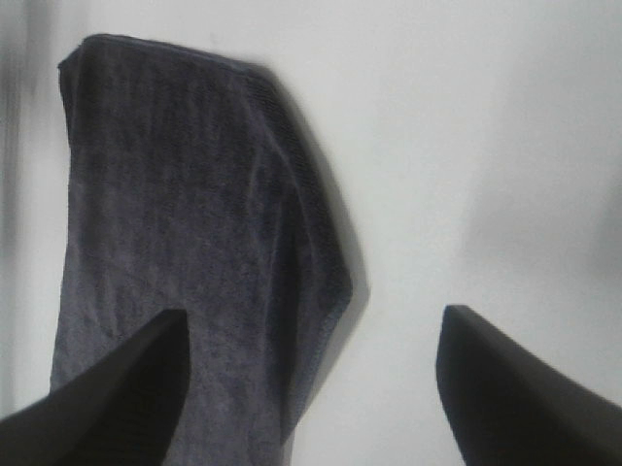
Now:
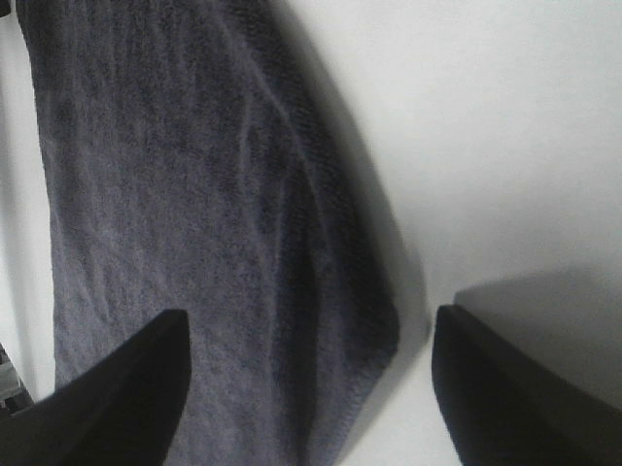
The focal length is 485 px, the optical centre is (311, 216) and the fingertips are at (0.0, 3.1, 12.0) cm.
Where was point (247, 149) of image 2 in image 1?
[255, 183]
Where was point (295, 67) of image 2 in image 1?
[294, 131]
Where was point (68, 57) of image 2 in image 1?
[105, 120]
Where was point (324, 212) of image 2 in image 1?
[308, 217]
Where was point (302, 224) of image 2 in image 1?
[292, 229]
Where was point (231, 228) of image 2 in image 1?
[238, 240]
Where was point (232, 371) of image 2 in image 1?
[230, 351]
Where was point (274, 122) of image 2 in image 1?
[277, 165]
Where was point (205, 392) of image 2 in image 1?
[205, 375]
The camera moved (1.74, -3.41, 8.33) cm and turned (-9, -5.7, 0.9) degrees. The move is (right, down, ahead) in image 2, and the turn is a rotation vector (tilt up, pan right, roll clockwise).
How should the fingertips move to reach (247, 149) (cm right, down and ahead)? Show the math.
In image 1: (255, 183)
Lens distortion: small
Without the rotation = (255, 183) rotated by (9, 5.7, -0.9) degrees = (302, 106)
Disparity in x = 302 - 247 = 55 px
Pixels from centre = 302 - 311 = -9 px
Depth = (focal length * move right - pixels from centre * move ahead) / disparity = (485 * 1.74 - (-9) * 8.33) / 55 = (843.9 - (-74.97)) / 55 = 918.87 / 55 = 16.7 cm
Right of the camera = (x - centre x) * depth / focal length = (247 - 311) * 16.7 / 485 = -2.2 cm
Down from the camera = (y - centre y) * depth / focal length = (149 - 216) * 16.7 / 485 = -2.3 cm
From the fingertips = (right, down, depth) - fingertips = (-2.2, -2.3, 16.7) - (0.0, 3.1, 12.0) = (-2.2, -5.4, 4.7) cm
Would closing now pinch that exact spot? no
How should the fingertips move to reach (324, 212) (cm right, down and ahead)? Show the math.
In image 1: (308, 217)
Lens distortion: small
Without the rotation = (308, 217) rotated by (9, 5.7, -0.9) degrees = (356, 140)
Disparity in y = 140 - 212 = -72 px
Pixels from centre = 140 - 216 = -76 px
Depth = (focal length * move down - pixels from centre * move ahead) / disparity = (485 * (-3.41) - (-76) * 8.33) / (-72) = (-1653.85 - (-633.08)) / (-72) = -1020.77 / (-72) = 14.2 cm
Right of the camera = (x - centre x) * depth / focal length = (324 - 311) * 14.2 / 485 = 0.4 cm
Down from the camera = (y - centre y) * depth / focal length = (212 - 216) * 14.2 / 485 = -0.1 cm
From the fingertips = (right, down, depth) - fingertips = (0.4, -0.1, 14.2) - (0.0, 3.1, 12.0) = (0.4, -3.2, 2.2) cm
Would closing now pinch that exact spot? no
